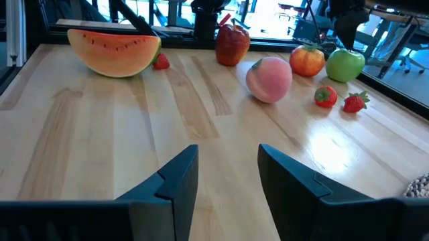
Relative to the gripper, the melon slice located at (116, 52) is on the left.
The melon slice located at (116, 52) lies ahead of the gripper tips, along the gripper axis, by 274mm.
